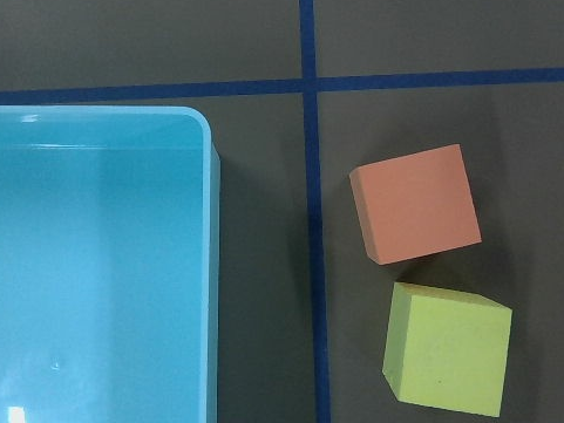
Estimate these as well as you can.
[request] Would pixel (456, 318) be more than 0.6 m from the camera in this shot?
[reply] no
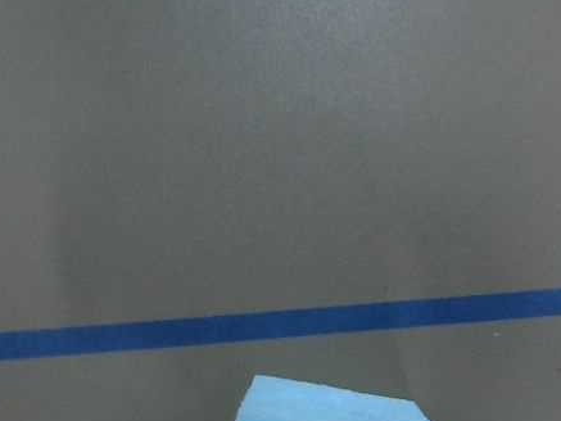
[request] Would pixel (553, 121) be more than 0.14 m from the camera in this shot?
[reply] yes
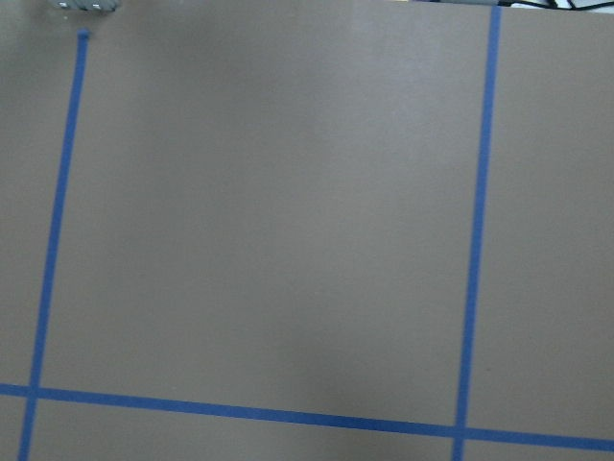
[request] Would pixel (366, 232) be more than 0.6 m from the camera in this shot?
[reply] no
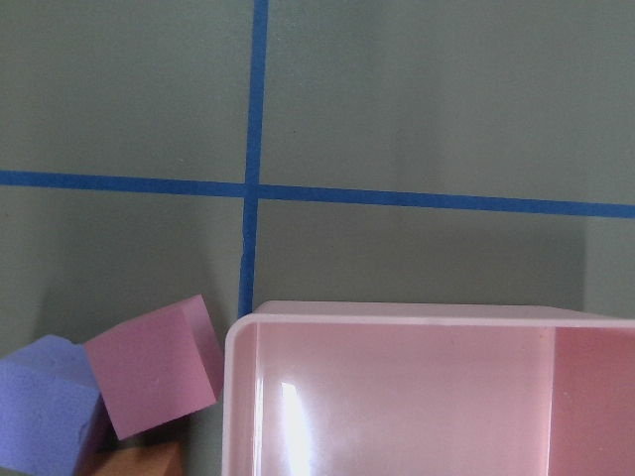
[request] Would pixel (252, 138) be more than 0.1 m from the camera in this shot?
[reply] yes
